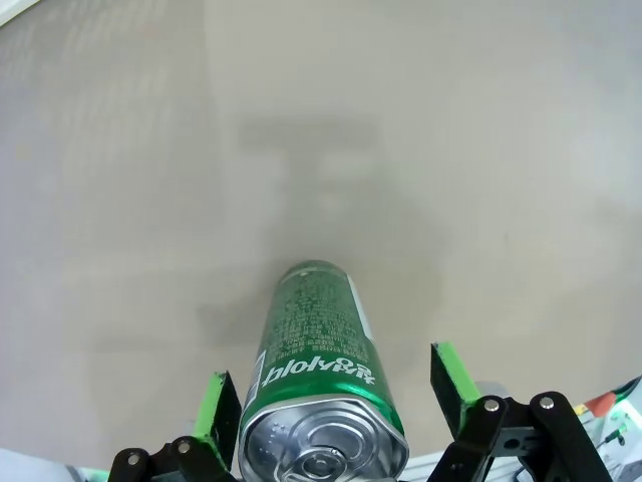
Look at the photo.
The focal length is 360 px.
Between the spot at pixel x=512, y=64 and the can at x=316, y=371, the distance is 22.5 cm.
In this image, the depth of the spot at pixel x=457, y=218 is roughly 22.2 cm.
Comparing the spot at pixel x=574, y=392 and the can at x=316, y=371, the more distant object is the spot at pixel x=574, y=392.
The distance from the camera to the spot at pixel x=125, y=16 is 16.6 cm.
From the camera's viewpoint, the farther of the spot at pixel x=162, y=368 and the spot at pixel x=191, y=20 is the spot at pixel x=162, y=368.
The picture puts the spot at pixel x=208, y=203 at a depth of 20.6 cm.
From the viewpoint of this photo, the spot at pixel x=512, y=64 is 19.5 cm away.
